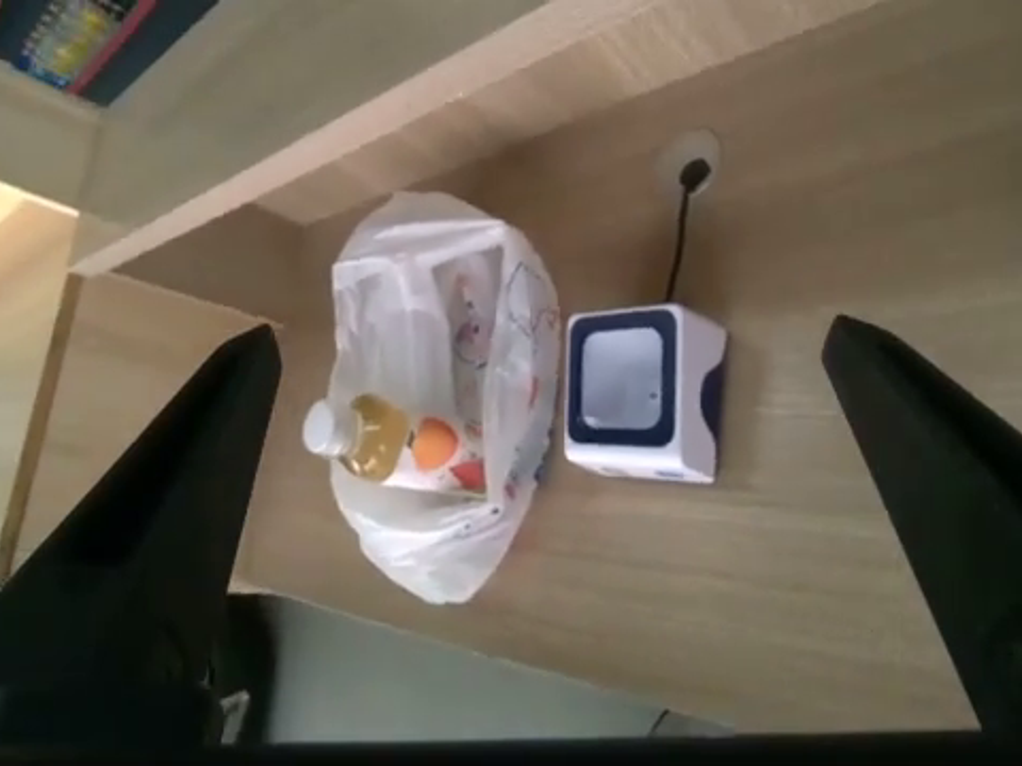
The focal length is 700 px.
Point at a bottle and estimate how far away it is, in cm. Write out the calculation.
Location: (399, 450)
Opposite edges: (385, 483), (408, 415)
Apparent span = sqrt((408 - 385)^2 + (483 - 415)^2) = 72 px
Real span ≈ 5.6 cm
Distance = focal length * real span / apparent span = 700 * 5.6 / 72 = 54.4 cm
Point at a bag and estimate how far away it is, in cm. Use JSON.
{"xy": [426, 535], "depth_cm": 52.7}
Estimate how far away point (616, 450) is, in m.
0.449
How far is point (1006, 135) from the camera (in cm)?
39.9
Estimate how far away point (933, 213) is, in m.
0.413
